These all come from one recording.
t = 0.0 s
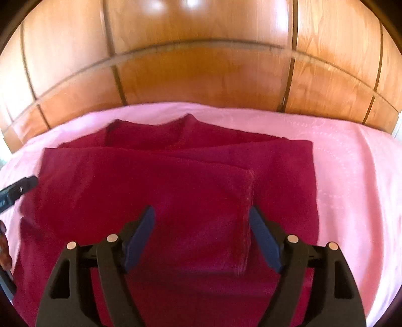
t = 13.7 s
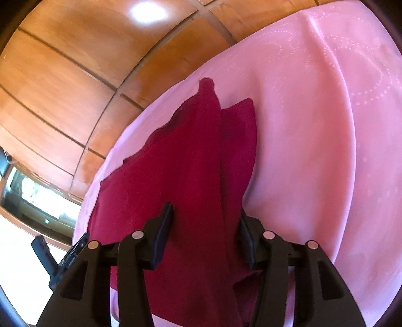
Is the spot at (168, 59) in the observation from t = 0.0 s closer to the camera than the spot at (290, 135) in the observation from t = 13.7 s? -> no
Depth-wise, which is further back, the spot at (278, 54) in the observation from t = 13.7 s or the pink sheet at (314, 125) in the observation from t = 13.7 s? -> the spot at (278, 54) in the observation from t = 13.7 s
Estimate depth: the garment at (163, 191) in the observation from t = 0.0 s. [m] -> 0.134 m
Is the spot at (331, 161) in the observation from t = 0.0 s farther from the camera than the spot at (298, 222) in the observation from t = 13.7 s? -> yes
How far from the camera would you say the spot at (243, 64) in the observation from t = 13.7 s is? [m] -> 0.206 m
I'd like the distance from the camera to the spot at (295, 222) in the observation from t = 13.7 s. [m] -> 0.086 m
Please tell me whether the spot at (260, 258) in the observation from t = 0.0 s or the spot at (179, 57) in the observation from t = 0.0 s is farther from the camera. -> the spot at (179, 57) in the observation from t = 0.0 s
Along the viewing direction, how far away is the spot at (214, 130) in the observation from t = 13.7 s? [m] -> 0.139 m
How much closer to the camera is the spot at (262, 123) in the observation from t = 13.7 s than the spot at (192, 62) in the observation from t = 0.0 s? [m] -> 0.090 m
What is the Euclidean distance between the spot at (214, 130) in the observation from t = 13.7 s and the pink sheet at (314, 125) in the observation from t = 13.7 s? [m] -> 0.092 m
